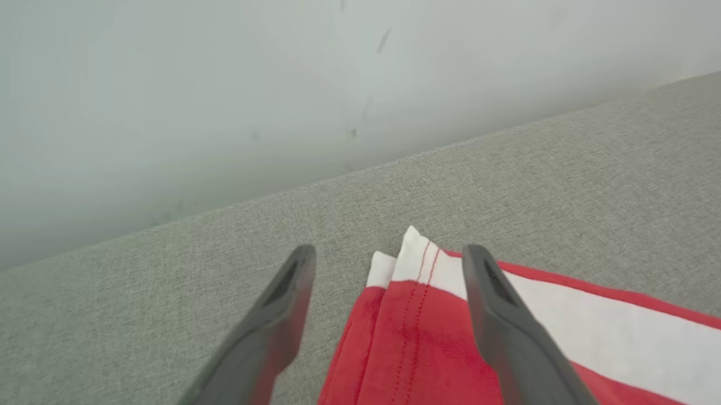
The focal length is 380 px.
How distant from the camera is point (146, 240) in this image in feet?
0.682

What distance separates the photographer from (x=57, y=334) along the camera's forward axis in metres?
0.172

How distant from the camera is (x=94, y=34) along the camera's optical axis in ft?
0.758

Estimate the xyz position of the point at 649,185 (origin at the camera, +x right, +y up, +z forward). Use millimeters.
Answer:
(165, 10, 202)

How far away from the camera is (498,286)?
8.6 centimetres

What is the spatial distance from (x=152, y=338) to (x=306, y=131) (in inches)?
8.57

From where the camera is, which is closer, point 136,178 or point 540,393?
point 540,393

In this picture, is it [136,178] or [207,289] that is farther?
[136,178]

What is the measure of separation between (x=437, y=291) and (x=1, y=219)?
1.151ft

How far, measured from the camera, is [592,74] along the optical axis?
408 millimetres

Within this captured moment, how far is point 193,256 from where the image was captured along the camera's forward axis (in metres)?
0.197

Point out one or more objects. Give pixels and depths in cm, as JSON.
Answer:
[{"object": "pale wall", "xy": [202, 67], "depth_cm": 26.8}]

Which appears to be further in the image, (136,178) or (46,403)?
(136,178)

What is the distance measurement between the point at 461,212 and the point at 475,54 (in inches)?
7.80

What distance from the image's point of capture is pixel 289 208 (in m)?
0.216

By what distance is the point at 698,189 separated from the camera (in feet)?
0.646

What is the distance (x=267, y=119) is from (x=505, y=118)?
0.849 feet

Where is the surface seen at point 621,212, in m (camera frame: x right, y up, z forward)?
(0.140, -0.005, 0.191)
